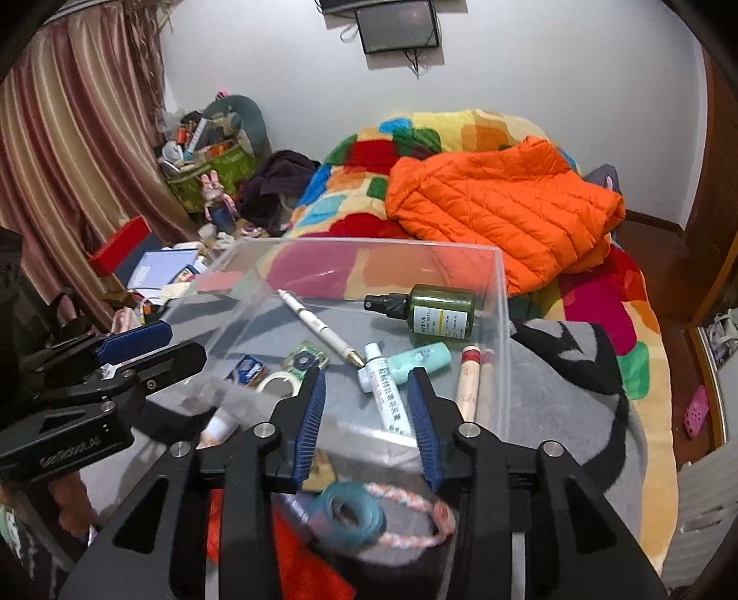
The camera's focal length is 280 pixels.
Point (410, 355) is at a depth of 21.4 centimeters.
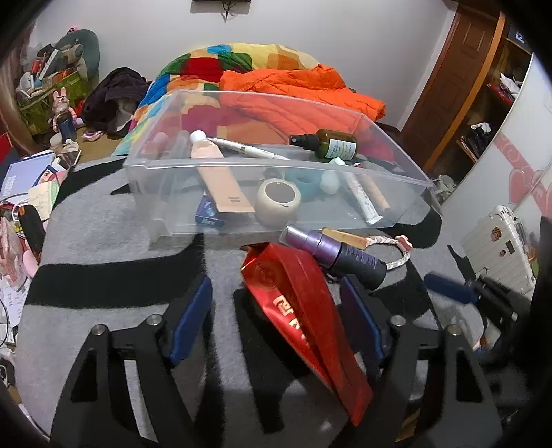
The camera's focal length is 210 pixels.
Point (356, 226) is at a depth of 20.2 centimeters.
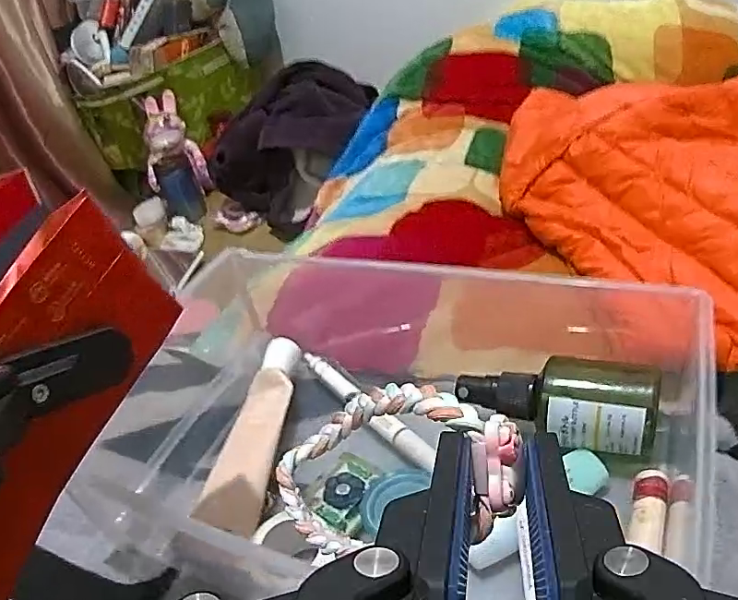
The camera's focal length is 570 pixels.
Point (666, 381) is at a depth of 23.0 centimeters.
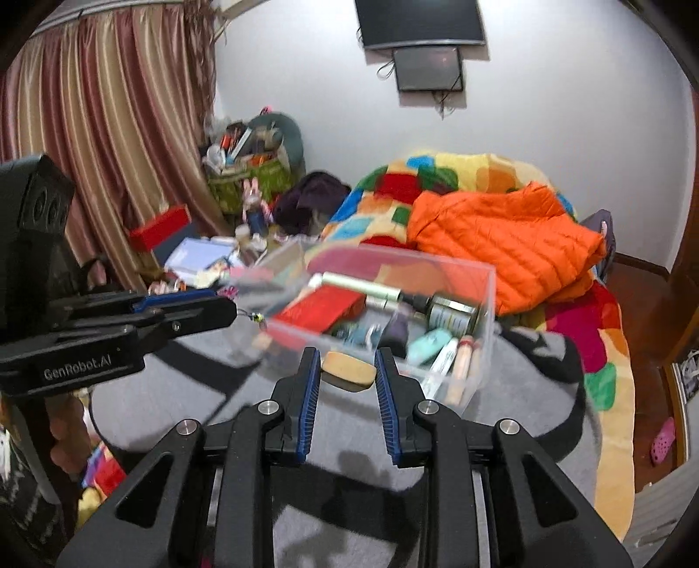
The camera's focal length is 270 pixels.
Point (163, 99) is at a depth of 119.7 centimeters.
